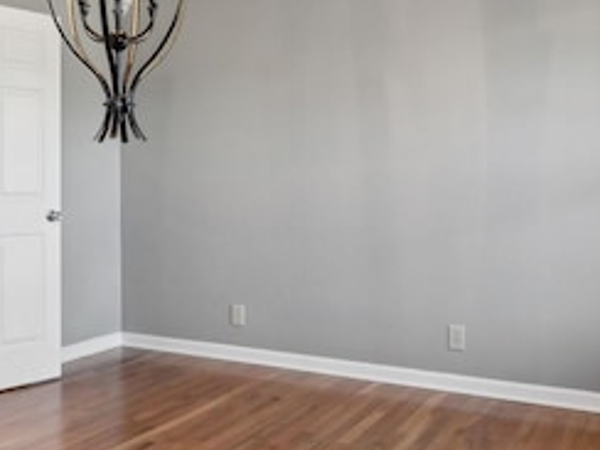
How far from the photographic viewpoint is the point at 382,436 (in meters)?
3.61

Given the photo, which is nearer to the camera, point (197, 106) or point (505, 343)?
point (505, 343)

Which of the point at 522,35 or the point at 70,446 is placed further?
the point at 522,35

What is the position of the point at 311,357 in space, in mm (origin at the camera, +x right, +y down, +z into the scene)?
(46, 825, 4812)

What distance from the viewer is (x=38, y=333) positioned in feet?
14.3

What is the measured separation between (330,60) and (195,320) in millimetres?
1955

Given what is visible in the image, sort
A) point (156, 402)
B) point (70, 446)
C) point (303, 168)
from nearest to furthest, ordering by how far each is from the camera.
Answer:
point (70, 446) < point (156, 402) < point (303, 168)

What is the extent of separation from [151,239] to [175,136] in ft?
2.46

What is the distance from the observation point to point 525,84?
13.7ft

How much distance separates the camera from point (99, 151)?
5185mm

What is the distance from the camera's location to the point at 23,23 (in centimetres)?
420

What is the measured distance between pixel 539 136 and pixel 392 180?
83 centimetres

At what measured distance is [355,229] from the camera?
4.65m

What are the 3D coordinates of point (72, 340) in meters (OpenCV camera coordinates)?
(-1.54, 0.77, 4.98)

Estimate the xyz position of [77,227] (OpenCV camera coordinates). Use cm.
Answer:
(-152, 2, 500)

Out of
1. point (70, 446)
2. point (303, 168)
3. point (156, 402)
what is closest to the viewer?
point (70, 446)

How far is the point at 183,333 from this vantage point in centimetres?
521

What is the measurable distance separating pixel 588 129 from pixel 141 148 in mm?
2873

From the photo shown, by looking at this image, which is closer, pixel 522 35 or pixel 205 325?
pixel 522 35

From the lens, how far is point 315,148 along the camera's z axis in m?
4.73

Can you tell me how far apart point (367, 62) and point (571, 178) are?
1313 millimetres

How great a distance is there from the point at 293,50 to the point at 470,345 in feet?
6.75

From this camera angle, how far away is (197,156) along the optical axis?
512 cm
